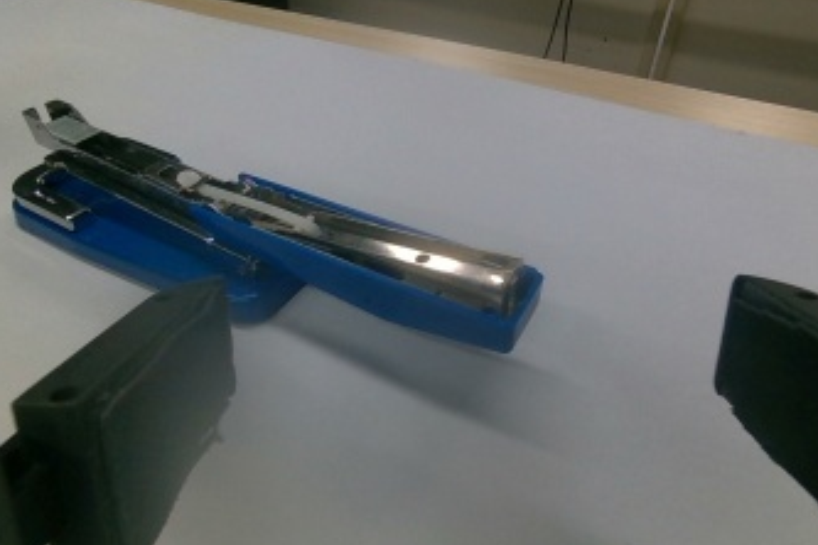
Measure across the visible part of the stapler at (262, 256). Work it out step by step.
Physical size ≈ 4.7 cm
Endpoints: (239, 322), (286, 188)
Apparent size = √((286 − 239)² + (322 − 188)²) = 142 px
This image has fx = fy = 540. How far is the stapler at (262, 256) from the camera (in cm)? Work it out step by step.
Depth = focal length × physical size ÷ apparent size = 540 × 4.7 ÷ 142 = 17.9 cm
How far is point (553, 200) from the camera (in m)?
0.232
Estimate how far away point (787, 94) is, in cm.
121.0
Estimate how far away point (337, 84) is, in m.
0.322
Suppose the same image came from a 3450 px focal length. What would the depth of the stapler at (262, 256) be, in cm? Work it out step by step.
Depth = focal length × physical size ÷ apparent size = 3450 × 4.7 ÷ 142 = 114.2 cm
